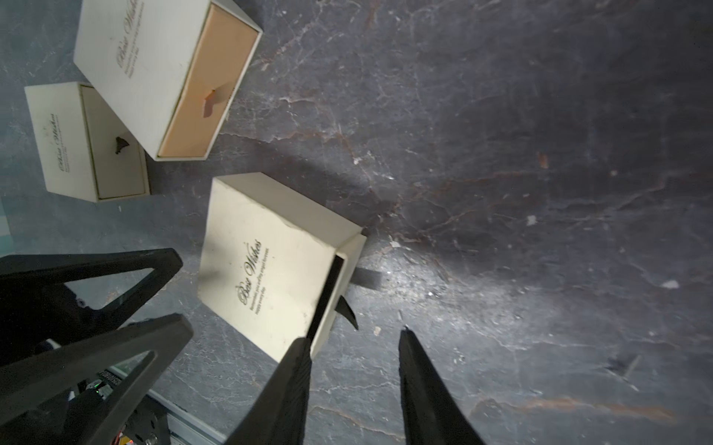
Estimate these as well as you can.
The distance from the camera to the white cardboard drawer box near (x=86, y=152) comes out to 17.9 centimeters.
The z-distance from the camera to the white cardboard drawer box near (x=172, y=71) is 13.4 centimeters.
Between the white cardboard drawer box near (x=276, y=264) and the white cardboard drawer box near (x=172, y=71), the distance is 11.2 centimeters.
